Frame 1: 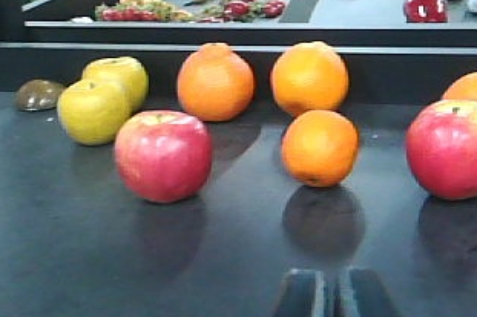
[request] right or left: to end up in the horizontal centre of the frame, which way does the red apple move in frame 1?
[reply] Right
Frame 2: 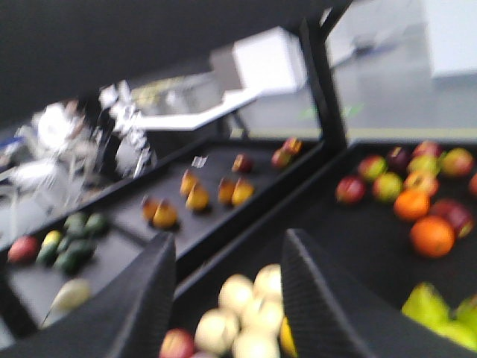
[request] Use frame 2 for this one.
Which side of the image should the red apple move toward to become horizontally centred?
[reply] Left
